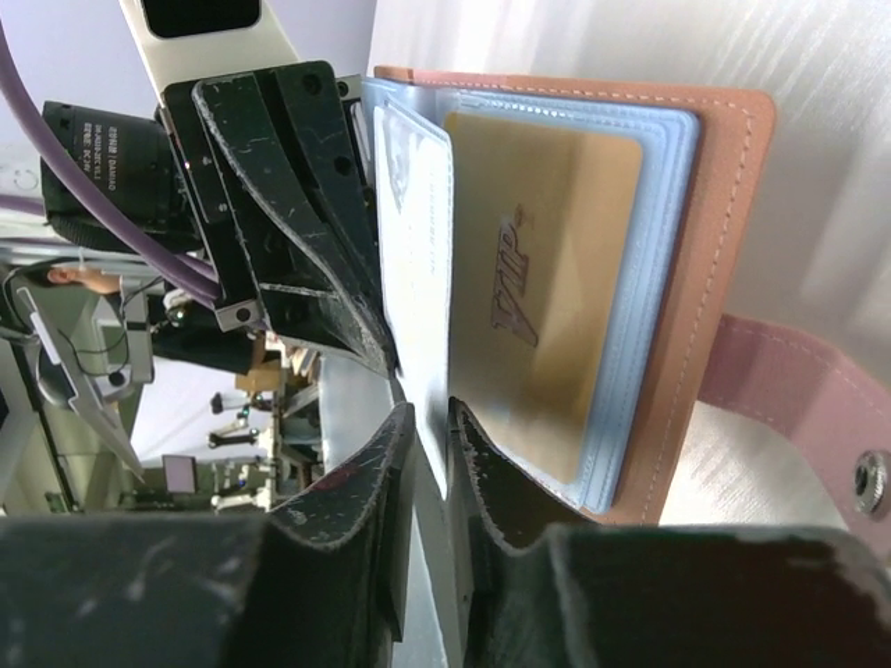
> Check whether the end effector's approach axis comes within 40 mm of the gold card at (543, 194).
Nope.
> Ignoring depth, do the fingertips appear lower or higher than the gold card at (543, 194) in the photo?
Lower.
